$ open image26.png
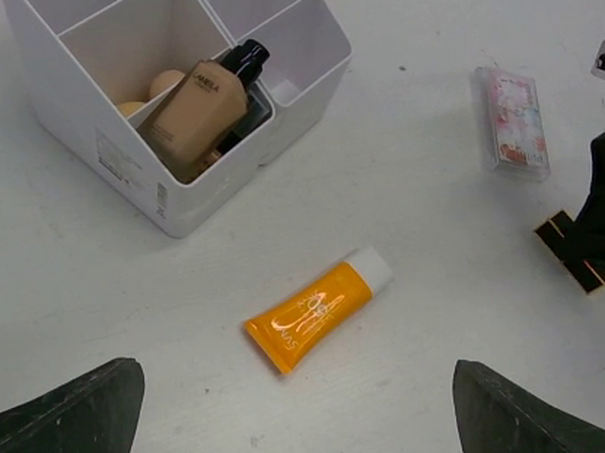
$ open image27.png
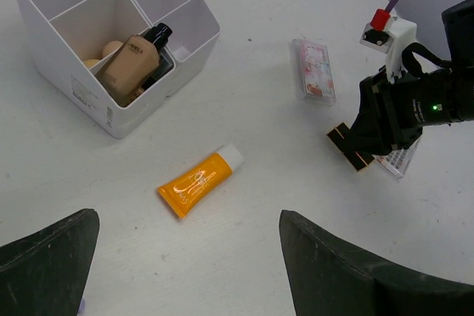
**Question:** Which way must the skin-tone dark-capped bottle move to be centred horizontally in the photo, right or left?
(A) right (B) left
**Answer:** (A)

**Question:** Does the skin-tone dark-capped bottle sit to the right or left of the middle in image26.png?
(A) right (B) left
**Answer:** (B)

